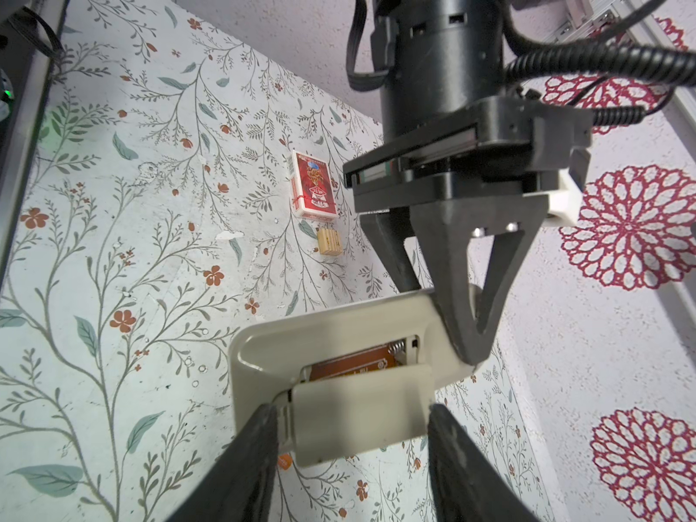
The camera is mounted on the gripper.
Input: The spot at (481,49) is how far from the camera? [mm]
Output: 116 millimetres
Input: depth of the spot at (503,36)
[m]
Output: 0.125 metres
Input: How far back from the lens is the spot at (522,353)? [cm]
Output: 63.4 centimetres
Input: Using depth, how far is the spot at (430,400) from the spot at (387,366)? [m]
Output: 0.022 metres
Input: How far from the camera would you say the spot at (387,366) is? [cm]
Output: 12.3 centimetres
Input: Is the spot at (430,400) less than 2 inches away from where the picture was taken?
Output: no
